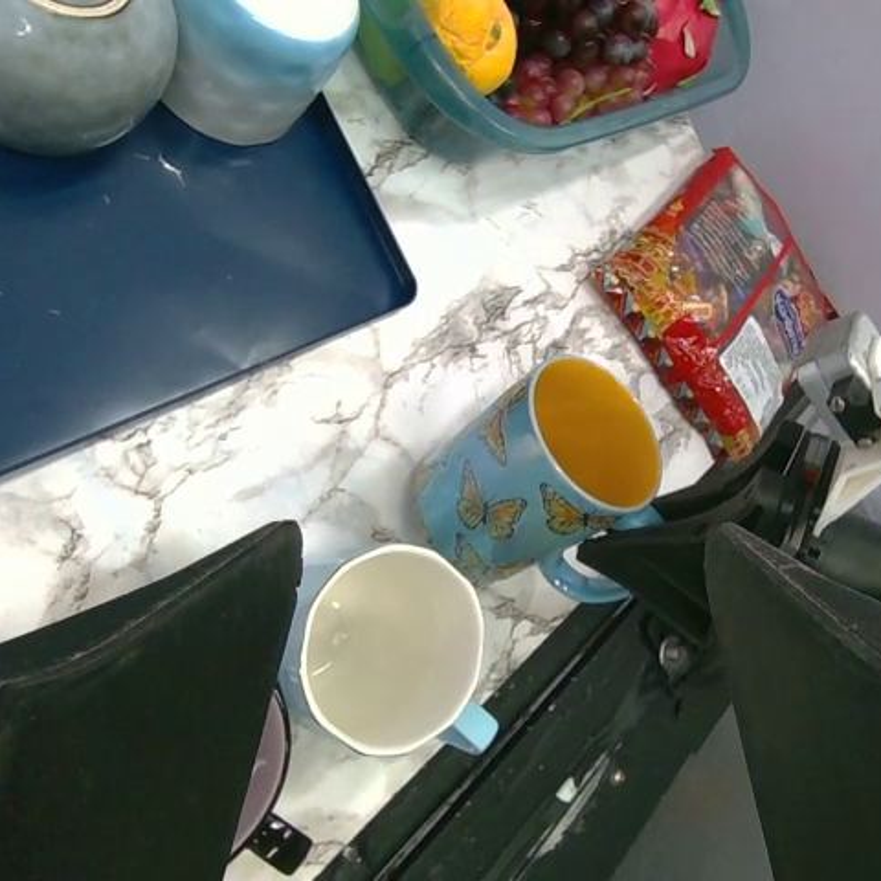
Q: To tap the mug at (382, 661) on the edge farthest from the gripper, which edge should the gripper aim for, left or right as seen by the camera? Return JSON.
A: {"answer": "left"}
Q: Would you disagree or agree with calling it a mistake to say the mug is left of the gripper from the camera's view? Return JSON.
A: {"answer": "disagree"}
